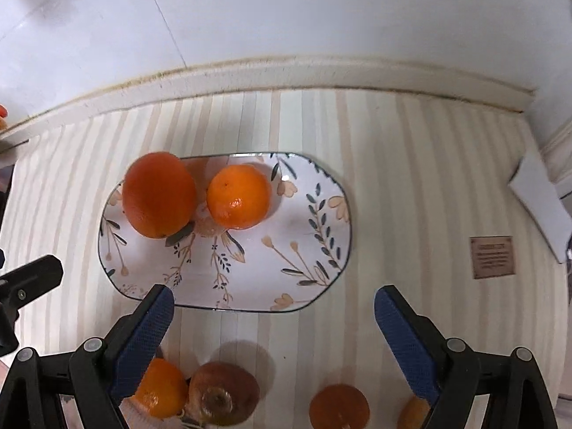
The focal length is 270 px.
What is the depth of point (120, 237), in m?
0.287
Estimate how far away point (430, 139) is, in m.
0.297
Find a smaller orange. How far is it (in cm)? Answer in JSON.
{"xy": [238, 197], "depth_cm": 23.8}
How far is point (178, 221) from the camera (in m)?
0.247
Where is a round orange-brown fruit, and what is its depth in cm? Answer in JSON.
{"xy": [339, 411], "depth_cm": 17.5}
